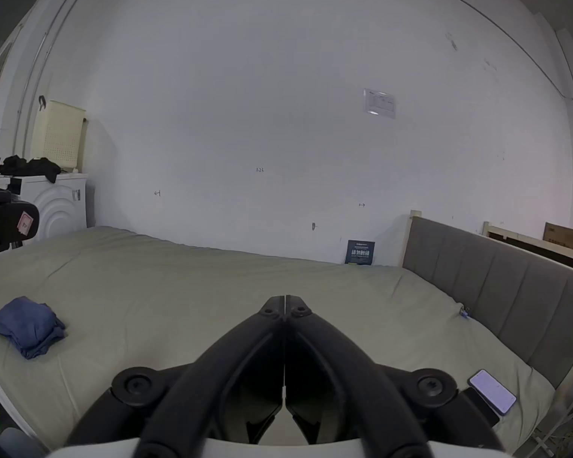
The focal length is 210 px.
Guess how far pixel (359, 264) is from the lens.
A. 11.5 in
B. 49.5 in
C. 23.8 in
B.
What's the spatial distance between pixel (351, 143) and pixel (413, 324)?
A. 20.2 in
B. 38.3 in
C. 72.7 in
D. 10.6 in
B.
Depth of pixel (466, 263) from the viewer?
A. 25.4 in
B. 66.9 in
C. 41.2 in
A.
